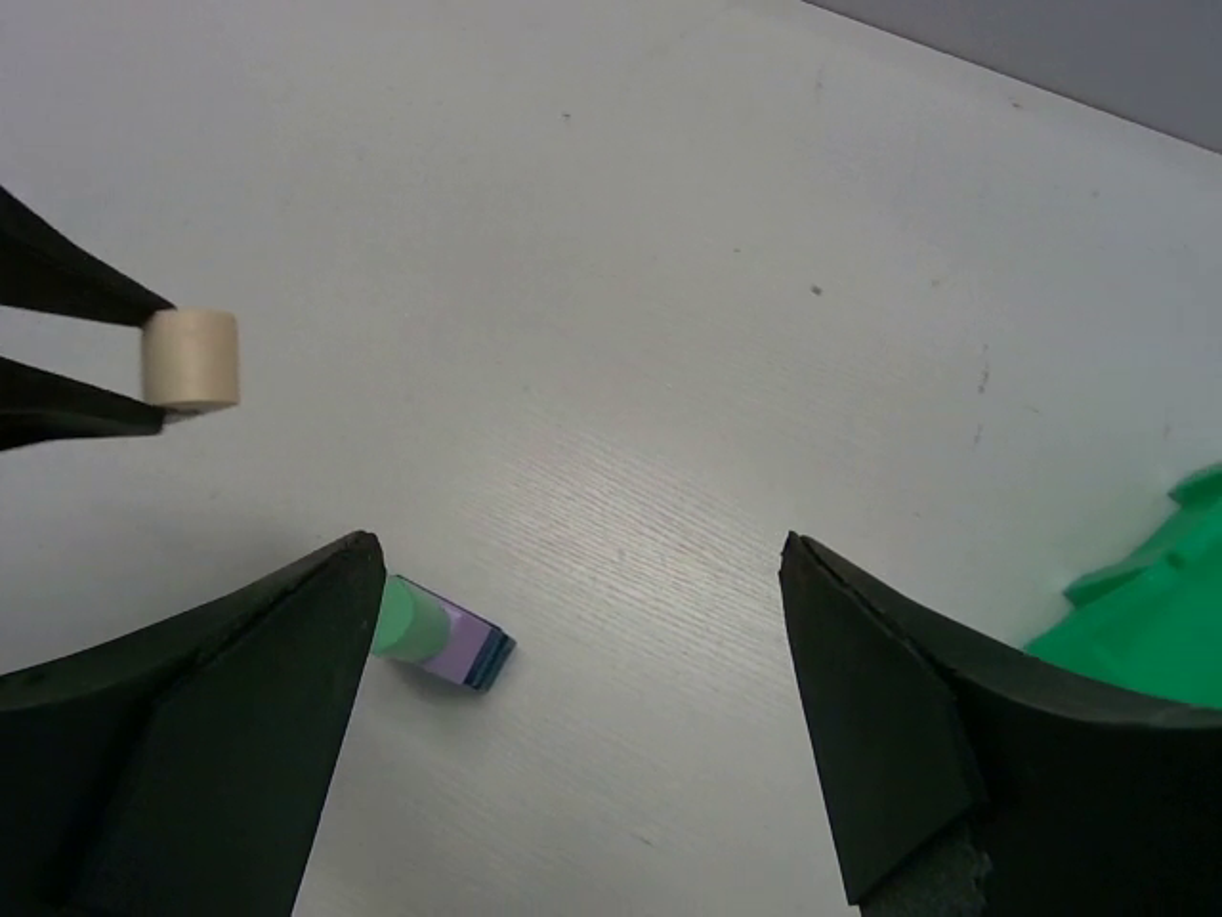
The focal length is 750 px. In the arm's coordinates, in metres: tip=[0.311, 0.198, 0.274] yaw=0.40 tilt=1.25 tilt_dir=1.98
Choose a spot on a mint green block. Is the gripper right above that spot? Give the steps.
Mint green block: pixel (413, 621)
Where the gripper would land: (611, 678)
Gap right in the picture ≈ -0.070 m
Gap up in the picture ≈ 0.008 m
Picture right, in the arm's axes = (cos(yaw), sin(yaw)) = (cos(0.40), sin(0.40)) = (0.921, 0.389)
Picture up, in the arm's axes = (-sin(yaw), cos(yaw)) = (-0.389, 0.921)
Move = gap right × picture right + gap up × picture up = -0.070 × (0.921, 0.389) + 0.008 × (-0.389, 0.921) = (-0.068, -0.020) m
Goal = tip + move = (0.311, 0.198) + (-0.068, -0.020) = (0.243, 0.178) m
Length of the move = √((-0.068)² + (-0.020)²) = 0.071 m
Lined up (within 0.02 m)? 0.071 ≥ 0.02, so no
